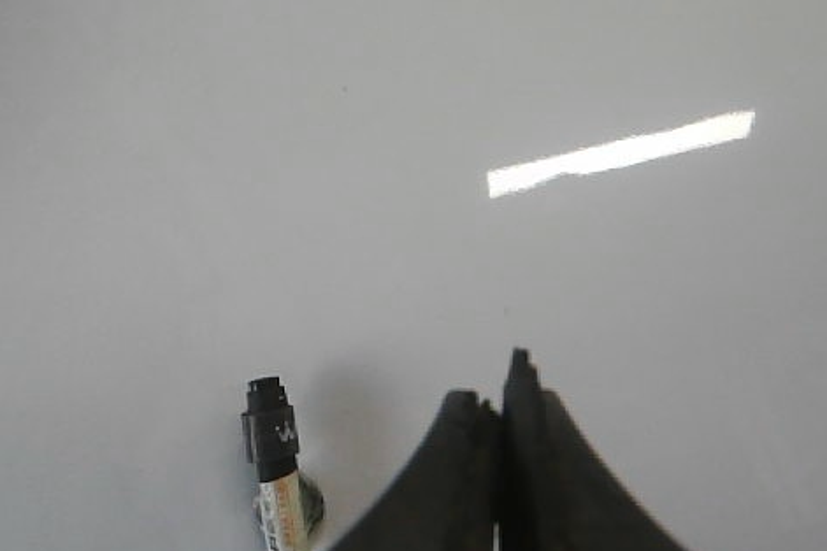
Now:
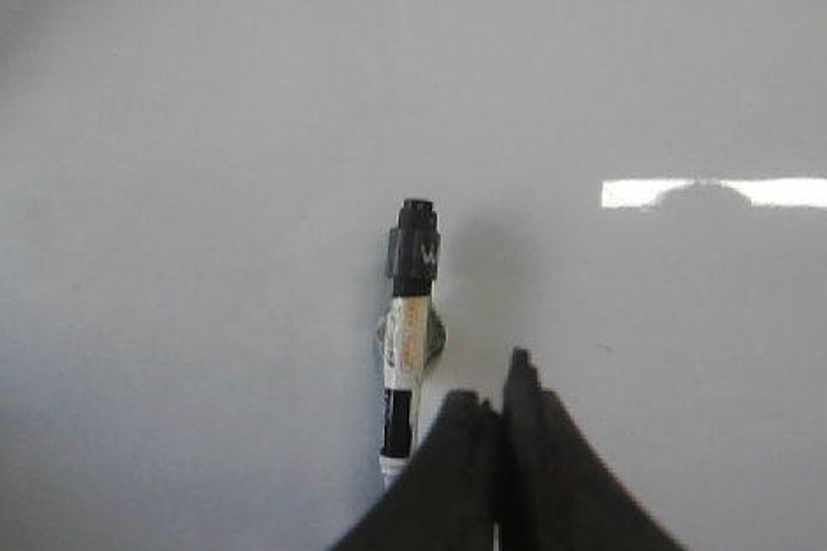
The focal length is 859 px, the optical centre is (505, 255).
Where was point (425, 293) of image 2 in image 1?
[292, 470]
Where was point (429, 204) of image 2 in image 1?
[275, 380]
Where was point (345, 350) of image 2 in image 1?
[226, 538]
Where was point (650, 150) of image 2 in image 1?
[476, 273]
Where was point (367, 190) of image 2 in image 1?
[211, 377]
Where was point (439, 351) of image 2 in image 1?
[321, 516]
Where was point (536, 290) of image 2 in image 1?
[400, 432]
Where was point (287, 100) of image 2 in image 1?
[107, 309]
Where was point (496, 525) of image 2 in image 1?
on the gripper
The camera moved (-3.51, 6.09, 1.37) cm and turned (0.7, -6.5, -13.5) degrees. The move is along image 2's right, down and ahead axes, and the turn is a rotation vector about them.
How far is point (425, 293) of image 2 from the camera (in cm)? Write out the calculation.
In image 1: (292, 470)
Lens distortion: small
Without the rotation = (292, 470) rotated by (-0.7, 6.5, 13.5) degrees = (348, 432)
Disparity in y = 432 - 293 = 139 px
Pixels from centre = 432 - 255 = 177 px
Depth = (focal length * move down - pixels from centre * move ahead) / disparity = (859 * 6.09 - 177 * 1.37) / 139 = (5231.31 - 242.49) / 139 = 4988.82 / 139 = 35.9 cm
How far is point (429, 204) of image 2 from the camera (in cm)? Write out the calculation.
In image 1: (275, 380)
Lens distortion: small
Without the rotation = (275, 380) rotated by (-0.7, 6.5, 13.5) degrees = (352, 343)
Disparity in y = 343 - 204 = 139 px
Pixels from centre = 343 - 255 = 88 px
Depth = (focal length * move down - pixels from centre * move ahead) / disparity = (859 * 6.09 - 88 * 1.37) / 139 = (5231.31 - 120.56) / 139 = 5110.75 / 139 = 36.8 cm
